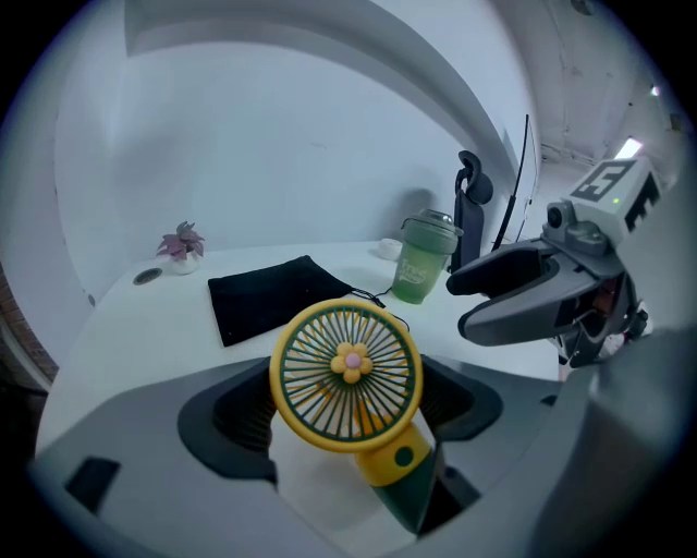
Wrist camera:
In camera coordinates, the fan located at 346,375 has a depth of 82 millimetres.
The camera is separated from point 283,269 by 293 millimetres.
The straight-line distance between point 441,184 and the fan located at 346,375 is 950 millimetres.
Point 351,218 sits 564 millimetres from the camera.
